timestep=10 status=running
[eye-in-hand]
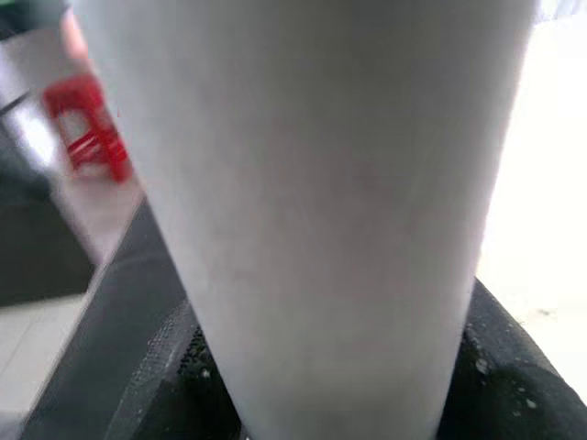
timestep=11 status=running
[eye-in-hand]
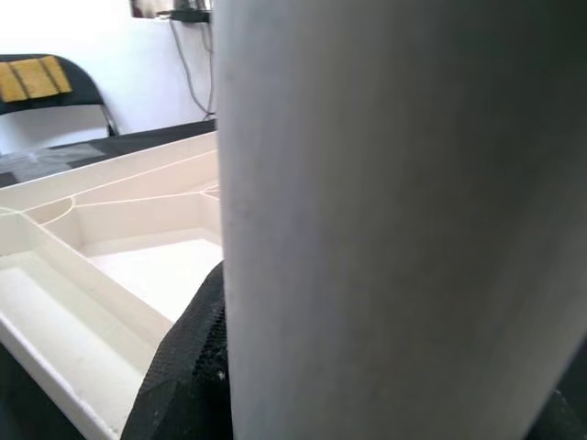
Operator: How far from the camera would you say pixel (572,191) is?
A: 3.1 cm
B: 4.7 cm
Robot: B
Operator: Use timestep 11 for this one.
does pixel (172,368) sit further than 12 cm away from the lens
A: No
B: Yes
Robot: A
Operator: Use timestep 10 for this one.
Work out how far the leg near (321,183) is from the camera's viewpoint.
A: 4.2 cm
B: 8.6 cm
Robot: A
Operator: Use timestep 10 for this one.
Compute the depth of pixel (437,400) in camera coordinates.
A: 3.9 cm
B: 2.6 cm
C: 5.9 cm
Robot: C
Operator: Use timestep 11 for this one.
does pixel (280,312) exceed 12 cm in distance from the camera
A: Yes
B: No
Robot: B
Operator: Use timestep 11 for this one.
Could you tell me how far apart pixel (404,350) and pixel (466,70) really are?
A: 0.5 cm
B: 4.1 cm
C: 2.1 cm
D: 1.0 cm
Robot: B
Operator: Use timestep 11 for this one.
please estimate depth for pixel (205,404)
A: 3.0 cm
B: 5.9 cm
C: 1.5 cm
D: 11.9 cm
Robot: B
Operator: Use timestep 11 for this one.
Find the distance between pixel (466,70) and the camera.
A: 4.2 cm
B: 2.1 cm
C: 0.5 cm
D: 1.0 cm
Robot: A
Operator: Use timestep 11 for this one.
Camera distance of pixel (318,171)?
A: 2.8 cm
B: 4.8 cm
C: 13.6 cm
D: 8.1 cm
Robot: B
